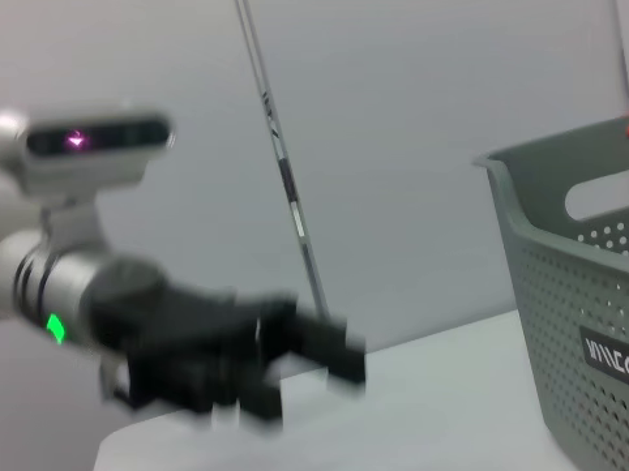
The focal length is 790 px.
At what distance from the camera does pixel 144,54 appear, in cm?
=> 73.6 centimetres
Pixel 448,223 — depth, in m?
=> 0.802 metres
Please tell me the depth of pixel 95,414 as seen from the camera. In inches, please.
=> 31.4 inches
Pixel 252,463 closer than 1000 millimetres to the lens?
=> yes
